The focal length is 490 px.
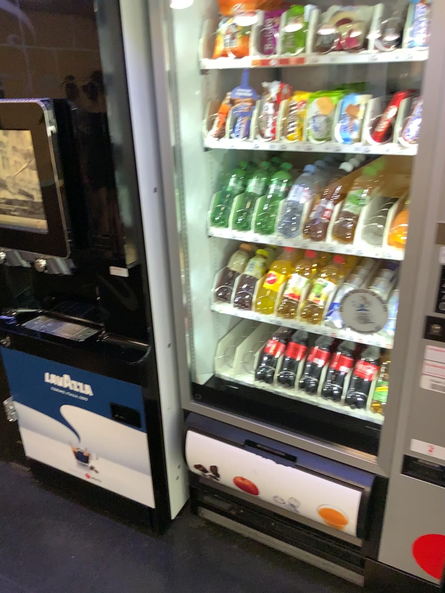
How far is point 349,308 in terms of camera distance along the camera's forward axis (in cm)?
138

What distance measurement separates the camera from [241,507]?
1778 mm

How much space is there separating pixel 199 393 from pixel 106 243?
0.61 metres

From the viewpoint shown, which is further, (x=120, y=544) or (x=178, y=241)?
(x=120, y=544)

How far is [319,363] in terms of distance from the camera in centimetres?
171

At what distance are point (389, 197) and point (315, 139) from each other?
477 millimetres

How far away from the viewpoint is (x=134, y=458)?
1704 mm

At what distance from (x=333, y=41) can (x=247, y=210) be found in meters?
0.52

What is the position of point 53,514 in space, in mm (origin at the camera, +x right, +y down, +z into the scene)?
(-660, 880, 1935)

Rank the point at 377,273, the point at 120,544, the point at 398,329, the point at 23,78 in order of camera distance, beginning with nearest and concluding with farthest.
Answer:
the point at 398,329 < the point at 23,78 < the point at 377,273 < the point at 120,544

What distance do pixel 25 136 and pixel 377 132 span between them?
94 cm

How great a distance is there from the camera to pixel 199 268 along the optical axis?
5.35 feet

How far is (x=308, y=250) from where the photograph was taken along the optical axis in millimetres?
1590

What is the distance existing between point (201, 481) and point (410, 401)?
2.79ft

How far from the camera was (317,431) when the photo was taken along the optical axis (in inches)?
58.6

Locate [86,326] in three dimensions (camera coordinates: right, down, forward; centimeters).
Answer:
(-47, 13, 170)

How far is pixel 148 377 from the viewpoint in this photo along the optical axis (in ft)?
5.03

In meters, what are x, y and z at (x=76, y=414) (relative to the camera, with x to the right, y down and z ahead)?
(-0.52, 0.45, 1.77)

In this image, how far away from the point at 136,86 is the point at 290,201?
0.54 meters

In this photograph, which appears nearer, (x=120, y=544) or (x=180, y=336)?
(x=180, y=336)

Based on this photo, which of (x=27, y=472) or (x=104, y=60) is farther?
(x=27, y=472)

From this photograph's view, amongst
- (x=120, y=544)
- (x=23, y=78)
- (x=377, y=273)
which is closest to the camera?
(x=23, y=78)

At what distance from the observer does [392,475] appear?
4.51 feet
